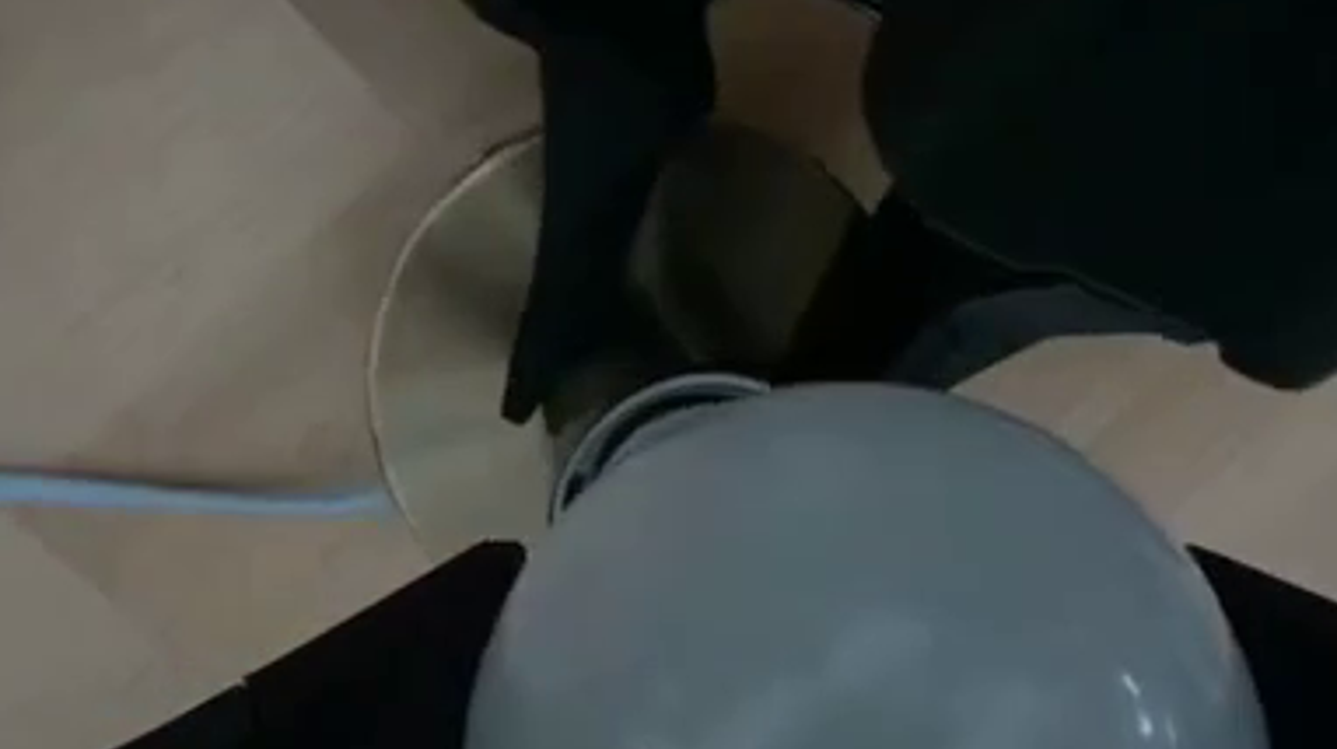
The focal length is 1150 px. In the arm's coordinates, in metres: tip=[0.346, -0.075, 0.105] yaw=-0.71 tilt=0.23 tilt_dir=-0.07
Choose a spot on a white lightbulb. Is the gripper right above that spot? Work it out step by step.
White lightbulb: pixel (873, 698)
Where the gripper would land: (830, 583)
Offset right in the image: about -0.007 m, ignoring height (the point only appears right of the landing spot because of the viewpoint)
Offset up in the image: about 0.007 m, ignoring height (the point only appears below the landing spot because of the viewpoint)
Image right, in the arm's axes = (cos(yaw), sin(yaw)) = (cos(-0.71), sin(-0.71)) = (0.758, -0.652)
Image up, in the arm's axes = (-sin(yaw), cos(yaw)) = (0.652, 0.758)
Move = offset right * image right + offset up * image up = -0.007 * (0.758, -0.652) + 0.007 * (0.652, 0.758) = (-0.001, 0.010) m
Goal = tip + move = (0.346, -0.075) + (-0.001, 0.010) = (0.345, -0.065) m
Distance to move = sqrt((-0.001)^2 + 0.010^2) = 0.010 m
Lined up (within 0.02 m)? 0.010 < 0.02, so yes
